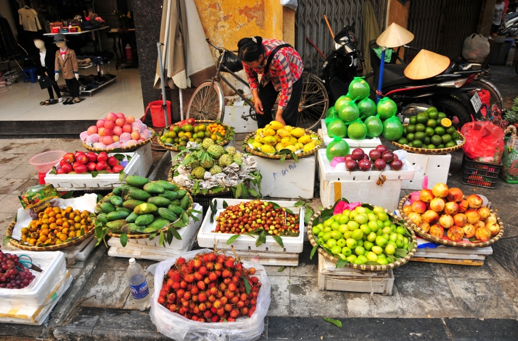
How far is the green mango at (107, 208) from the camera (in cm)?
334.0
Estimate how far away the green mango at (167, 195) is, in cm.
345.6
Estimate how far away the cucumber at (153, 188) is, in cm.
342.4
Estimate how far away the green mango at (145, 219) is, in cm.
320.5
